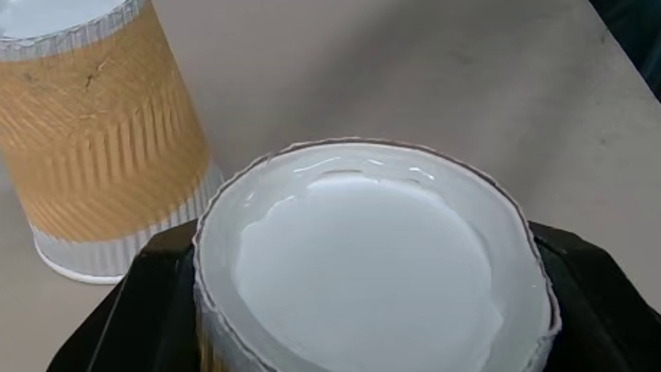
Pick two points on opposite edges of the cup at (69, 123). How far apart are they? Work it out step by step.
Physical size ≈ 5.5 cm
Edge pixels: (2, 150), (180, 80)
Size in the image = √((180 − 2)² + (150 − 80)²) = 191 px
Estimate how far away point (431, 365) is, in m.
0.066
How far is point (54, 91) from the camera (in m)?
0.145
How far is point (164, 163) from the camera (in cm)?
17.3
